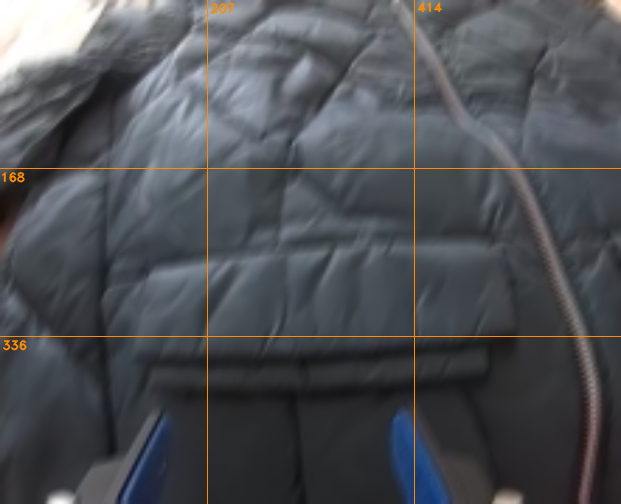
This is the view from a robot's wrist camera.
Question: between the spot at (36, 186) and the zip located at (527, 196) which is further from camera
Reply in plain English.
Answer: The spot at (36, 186), it's more distant.

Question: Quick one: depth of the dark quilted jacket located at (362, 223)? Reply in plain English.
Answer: 18.7cm.

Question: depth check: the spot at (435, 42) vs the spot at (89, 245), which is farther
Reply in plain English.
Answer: the spot at (435, 42)

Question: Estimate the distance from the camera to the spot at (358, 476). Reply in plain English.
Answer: Looks like 14.2cm.

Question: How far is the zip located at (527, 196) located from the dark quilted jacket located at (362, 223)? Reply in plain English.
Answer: My estimate is 8.5cm.

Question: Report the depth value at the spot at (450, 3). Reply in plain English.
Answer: Close to 35.2cm.

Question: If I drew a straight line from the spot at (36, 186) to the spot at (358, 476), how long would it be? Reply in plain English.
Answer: My estimate is 23.2cm.

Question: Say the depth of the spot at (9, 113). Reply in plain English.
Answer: That's 26.1cm.

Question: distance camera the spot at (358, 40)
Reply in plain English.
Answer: I'd say 30.6cm.

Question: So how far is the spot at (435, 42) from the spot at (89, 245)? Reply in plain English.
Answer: Estimated: 28.0cm.

